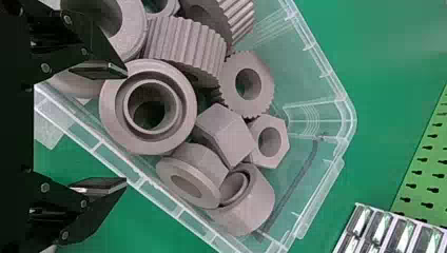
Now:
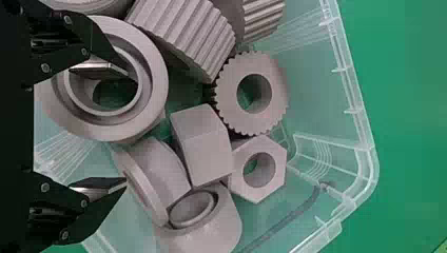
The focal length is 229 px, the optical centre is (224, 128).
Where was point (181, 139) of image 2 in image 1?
[212, 134]
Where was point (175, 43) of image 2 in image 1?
[192, 64]
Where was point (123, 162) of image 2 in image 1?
[176, 165]
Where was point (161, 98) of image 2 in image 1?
[194, 109]
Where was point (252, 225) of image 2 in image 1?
[278, 185]
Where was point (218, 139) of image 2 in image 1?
[238, 127]
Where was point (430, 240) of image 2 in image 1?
[404, 157]
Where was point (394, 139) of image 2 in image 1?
[356, 86]
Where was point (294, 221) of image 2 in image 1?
[309, 169]
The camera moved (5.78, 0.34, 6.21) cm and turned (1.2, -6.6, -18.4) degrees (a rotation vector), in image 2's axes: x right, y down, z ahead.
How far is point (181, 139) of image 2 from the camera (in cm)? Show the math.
In image 1: (212, 134)
Lens distortion: small
Corrected for the turn = (212, 134) rotated by (-1.2, 6.6, 18.4) degrees = (236, 139)
Disparity in x = 236 - 181 = 55 px
Pixels from centre = 236 - 224 = 12 px
Depth = (focal length · move right - pixels from centre · move ahead) / disparity = (229 · 5.78 - 12 · 6.21) / 55 = (1323.62 - 74.52) / 55 = 1249.1 / 55 = 22.7 cm
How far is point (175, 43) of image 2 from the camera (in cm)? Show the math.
In image 1: (192, 64)
Lens distortion: small
Corrected for the turn = (192, 64) rotated by (-1.2, 6.6, 18.4) degrees = (239, 67)
Disparity in x = 239 - 175 = 64 px
Pixels from centre = 239 - 224 = 15 px
Depth = (focal length · move right - pixels from centre · move ahead) / disparity = (229 · 5.78 - 15 · 6.21) / 64 = (1323.62 - 93.15) / 64 = 1230.47 / 64 = 19.2 cm
